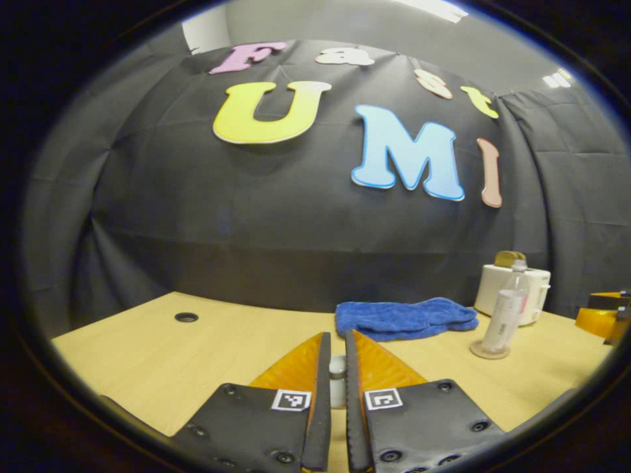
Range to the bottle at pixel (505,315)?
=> Approx. 9 in
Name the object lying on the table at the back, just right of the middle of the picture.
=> It is a crumpled blue towel.
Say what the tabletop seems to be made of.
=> Light-coloured wood
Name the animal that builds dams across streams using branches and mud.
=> A beaver
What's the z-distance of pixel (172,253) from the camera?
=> Approx. 20 in
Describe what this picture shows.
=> A gripper with black and orange fingers reaches over a light wooden table holding a few household items, in front of a black curtain decorated with colourful letters.
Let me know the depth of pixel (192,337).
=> Approx. 12 in
